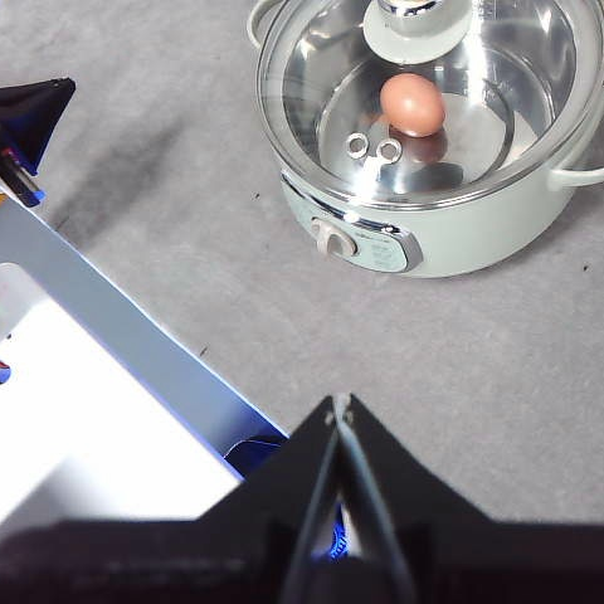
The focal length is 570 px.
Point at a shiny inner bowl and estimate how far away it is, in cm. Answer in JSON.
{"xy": [520, 82], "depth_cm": 46.0}
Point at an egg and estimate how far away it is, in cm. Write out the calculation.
Pixel: (413, 106)
Edge pixels: (412, 73), (412, 136)
Size in the image = 136 − 73 = 63 px
Physical size ≈ 4.7 cm
Depth = focal length × physical size ÷ size in the image = 570 × 4.7 ÷ 63 = 42.5 cm
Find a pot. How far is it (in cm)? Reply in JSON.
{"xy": [449, 201], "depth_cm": 35.5}
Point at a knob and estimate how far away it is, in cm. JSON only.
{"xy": [332, 239], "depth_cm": 40.8}
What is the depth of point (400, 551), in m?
0.07
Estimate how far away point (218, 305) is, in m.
0.51
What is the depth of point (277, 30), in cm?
43.6
